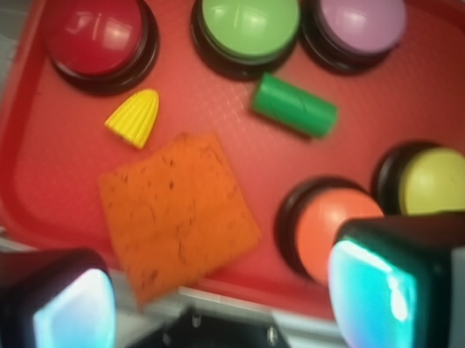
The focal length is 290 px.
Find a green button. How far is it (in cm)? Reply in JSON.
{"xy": [250, 4], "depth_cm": 20.3}
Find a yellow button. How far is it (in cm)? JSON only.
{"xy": [438, 181], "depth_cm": 21.0}
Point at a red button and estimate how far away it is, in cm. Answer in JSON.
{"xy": [93, 24], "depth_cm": 19.1}
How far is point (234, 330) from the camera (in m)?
0.216
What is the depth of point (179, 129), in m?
0.229
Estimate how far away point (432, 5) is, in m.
0.248
